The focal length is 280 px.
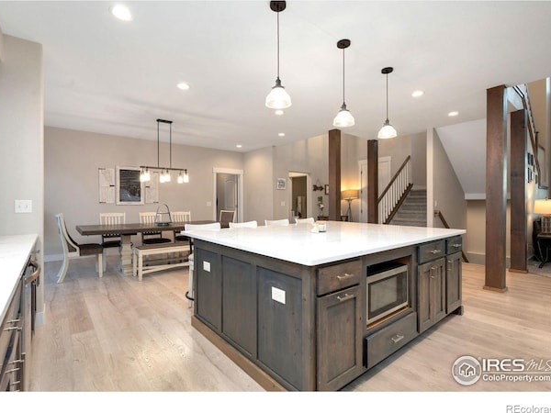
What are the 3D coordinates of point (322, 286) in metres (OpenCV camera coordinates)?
(0.27, 0.46, 1.58)

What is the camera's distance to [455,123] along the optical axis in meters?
5.33

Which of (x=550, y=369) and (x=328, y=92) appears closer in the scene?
(x=550, y=369)

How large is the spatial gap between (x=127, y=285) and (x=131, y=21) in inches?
129

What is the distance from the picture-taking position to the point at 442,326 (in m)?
2.70

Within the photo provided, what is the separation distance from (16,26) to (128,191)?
430cm

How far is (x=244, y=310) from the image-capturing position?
197 cm

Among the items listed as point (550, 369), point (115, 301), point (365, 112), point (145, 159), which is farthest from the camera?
point (145, 159)

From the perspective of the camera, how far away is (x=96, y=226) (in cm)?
471

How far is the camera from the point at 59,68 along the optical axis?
304 cm

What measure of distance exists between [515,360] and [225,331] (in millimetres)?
2249

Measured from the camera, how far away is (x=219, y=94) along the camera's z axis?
3797 millimetres

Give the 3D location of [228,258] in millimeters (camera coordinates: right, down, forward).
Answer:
(-369, 402, 2134)

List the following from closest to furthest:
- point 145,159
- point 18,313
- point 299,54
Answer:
1. point 18,313
2. point 299,54
3. point 145,159

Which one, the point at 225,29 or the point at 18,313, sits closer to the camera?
the point at 18,313

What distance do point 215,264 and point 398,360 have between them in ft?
5.26

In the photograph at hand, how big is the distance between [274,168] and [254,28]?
5.13m

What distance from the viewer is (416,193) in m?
7.45

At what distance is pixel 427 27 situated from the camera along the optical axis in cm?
238

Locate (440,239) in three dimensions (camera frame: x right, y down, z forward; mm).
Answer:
(1547, 306, 2624)

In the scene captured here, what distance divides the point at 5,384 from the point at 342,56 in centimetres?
326

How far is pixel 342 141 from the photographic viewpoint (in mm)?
9731

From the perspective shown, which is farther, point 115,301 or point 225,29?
point 115,301
